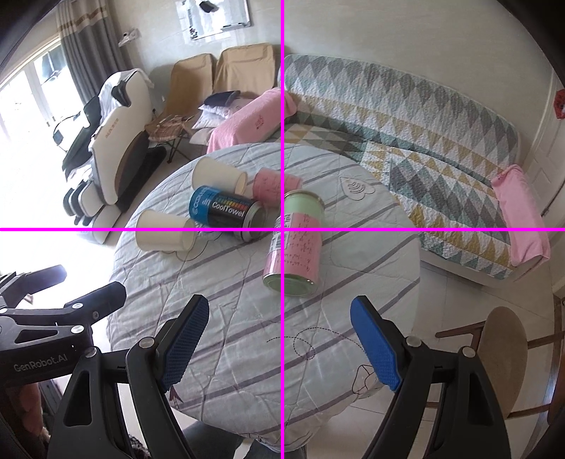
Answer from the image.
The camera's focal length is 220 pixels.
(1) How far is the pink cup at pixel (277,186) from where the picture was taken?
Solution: Estimated at 32.7 centimetres.
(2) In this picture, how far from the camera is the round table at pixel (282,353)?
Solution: Around 24.2 centimetres.
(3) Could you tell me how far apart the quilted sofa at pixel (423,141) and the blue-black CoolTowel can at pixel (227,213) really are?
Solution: Just about 120.5 centimetres.
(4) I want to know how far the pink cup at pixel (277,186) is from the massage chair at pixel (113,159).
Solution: Roughly 159.1 centimetres.
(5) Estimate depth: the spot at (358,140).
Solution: Depth: 108.3 centimetres.
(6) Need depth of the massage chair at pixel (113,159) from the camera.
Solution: Its depth is about 118.8 centimetres.
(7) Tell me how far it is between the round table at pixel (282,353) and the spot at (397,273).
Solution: My estimate is 19.5 centimetres.
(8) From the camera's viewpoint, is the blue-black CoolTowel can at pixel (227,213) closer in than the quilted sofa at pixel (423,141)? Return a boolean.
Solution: true
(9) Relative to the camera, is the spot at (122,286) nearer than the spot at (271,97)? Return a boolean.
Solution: true
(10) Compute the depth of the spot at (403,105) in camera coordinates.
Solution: Looks like 86.6 centimetres.
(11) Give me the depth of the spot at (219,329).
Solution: 26.5 centimetres, roughly.
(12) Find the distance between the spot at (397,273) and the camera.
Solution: Looks like 28.2 centimetres.
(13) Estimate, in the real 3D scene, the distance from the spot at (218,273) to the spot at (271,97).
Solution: Approximately 112.8 centimetres.
